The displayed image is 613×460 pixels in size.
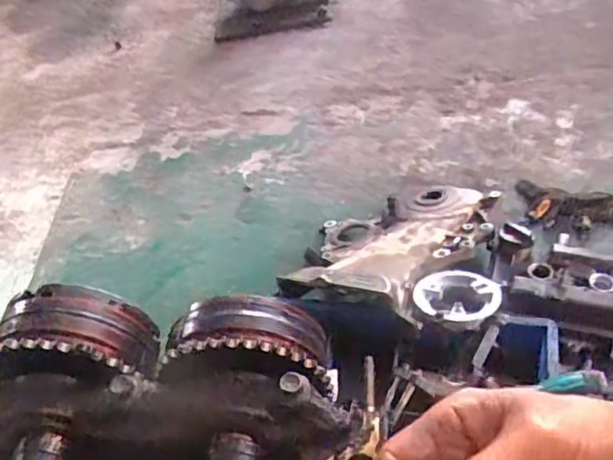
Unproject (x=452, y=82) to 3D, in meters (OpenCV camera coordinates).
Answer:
(0.358, -0.359, 1.505)

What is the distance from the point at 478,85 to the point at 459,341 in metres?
0.788

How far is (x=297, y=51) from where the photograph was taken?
1737mm

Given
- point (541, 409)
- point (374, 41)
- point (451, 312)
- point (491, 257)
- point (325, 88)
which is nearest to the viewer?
point (541, 409)

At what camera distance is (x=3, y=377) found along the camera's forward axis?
295 millimetres

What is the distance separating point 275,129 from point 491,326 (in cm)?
78.2

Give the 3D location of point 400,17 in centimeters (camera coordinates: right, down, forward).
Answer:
(28.7, -64.1, 188.2)

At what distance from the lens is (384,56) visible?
1651mm

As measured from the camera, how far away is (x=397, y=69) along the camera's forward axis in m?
1.599

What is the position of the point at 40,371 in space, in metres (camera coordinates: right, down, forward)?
(-0.129, 0.069, 0.295)

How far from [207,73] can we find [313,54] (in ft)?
0.984

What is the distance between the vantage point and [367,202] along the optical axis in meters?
1.248

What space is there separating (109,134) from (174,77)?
24.9 centimetres

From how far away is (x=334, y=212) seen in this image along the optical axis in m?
1.236

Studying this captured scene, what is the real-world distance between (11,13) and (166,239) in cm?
118.9

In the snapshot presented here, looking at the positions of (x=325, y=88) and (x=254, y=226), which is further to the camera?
(x=325, y=88)

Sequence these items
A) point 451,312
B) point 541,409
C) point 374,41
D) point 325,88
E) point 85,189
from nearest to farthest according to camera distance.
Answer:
point 541,409, point 451,312, point 85,189, point 325,88, point 374,41

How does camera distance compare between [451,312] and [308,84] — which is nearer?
[451,312]

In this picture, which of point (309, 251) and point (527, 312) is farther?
point (309, 251)

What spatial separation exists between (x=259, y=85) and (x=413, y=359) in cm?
96.8

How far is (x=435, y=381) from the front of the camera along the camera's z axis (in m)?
0.797

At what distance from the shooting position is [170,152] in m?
1.441

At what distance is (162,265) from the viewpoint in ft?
3.778
